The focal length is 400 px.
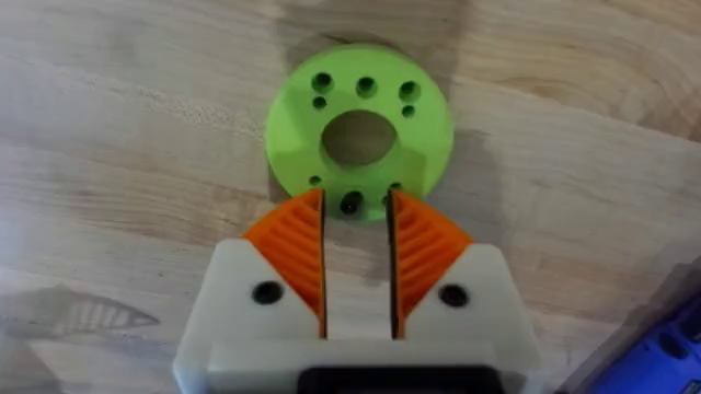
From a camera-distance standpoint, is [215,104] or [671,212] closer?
[215,104]

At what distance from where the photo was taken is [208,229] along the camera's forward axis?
0.234 m

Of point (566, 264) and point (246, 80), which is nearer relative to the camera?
point (246, 80)

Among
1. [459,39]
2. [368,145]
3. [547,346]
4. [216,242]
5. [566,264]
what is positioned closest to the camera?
[459,39]

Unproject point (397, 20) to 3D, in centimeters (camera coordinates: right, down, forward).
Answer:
(1.9, -7.7, 18.0)

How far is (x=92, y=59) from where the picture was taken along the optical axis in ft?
0.603

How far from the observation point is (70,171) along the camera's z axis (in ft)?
0.695

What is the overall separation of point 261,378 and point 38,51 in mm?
182

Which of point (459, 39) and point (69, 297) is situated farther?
point (69, 297)

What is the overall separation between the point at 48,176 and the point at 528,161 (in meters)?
0.258

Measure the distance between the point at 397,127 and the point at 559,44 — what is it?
8.7cm

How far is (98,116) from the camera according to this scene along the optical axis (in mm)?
197

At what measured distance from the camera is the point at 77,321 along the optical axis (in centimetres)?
26.8

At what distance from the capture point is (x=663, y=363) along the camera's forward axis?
265 mm

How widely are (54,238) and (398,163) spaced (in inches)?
8.05

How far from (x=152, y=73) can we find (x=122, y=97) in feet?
0.068

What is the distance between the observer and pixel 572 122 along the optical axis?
0.209m

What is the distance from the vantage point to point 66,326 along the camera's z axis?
0.271m

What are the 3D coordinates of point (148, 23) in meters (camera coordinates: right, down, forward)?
(-0.092, -0.074, 0.177)

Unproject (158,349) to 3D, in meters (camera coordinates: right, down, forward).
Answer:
(-0.140, 0.113, 0.285)

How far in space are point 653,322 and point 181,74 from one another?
0.350m

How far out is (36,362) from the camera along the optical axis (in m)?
0.288

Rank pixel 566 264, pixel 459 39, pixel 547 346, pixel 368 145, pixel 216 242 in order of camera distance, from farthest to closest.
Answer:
pixel 547 346 > pixel 566 264 > pixel 216 242 > pixel 368 145 > pixel 459 39
